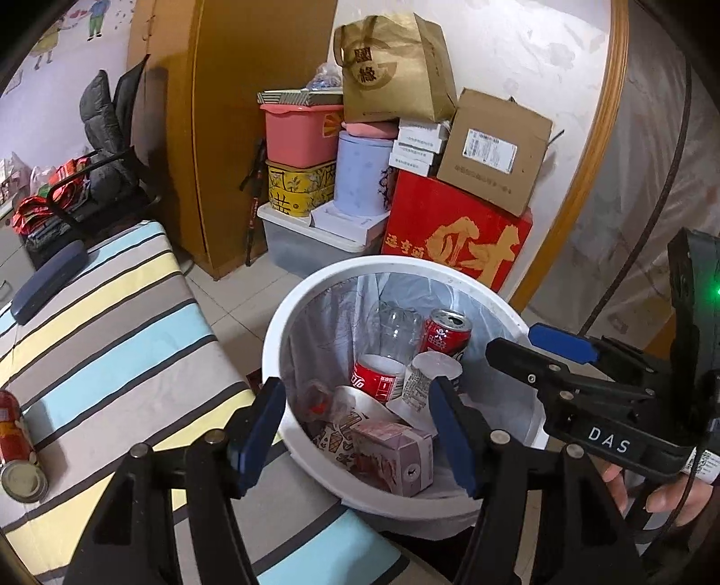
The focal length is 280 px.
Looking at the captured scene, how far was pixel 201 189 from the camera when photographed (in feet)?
2.214

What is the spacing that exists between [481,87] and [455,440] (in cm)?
88.3

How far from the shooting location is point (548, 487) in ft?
0.185

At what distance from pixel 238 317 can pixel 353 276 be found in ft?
2.288

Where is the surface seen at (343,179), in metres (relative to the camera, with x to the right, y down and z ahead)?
(-0.036, -0.394, 0.769)

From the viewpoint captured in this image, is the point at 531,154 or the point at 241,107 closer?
the point at 531,154

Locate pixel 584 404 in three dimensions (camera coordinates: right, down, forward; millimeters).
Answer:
(91, 37, 77)

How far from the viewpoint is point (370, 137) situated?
67.2cm

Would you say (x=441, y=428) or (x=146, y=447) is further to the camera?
(x=441, y=428)

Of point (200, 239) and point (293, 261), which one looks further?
point (293, 261)

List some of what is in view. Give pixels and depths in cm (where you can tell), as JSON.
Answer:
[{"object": "white trash bin", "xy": [288, 324], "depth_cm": 20.5}, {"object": "clear cola bottle", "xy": [388, 351]}, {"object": "striped table", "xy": [113, 324]}, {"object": "dark glasses case", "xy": [50, 281]}, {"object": "pink carton", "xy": [392, 455], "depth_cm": 18.4}, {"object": "red can", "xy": [446, 333], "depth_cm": 25.9}]

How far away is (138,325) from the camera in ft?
0.615

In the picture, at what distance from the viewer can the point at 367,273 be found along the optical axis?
0.899 feet

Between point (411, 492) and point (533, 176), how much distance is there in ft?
2.122

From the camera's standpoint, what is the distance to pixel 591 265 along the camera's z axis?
79.9cm

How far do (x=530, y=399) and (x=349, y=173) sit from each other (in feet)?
2.440

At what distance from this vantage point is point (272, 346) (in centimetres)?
18.4

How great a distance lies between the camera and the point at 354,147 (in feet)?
2.225
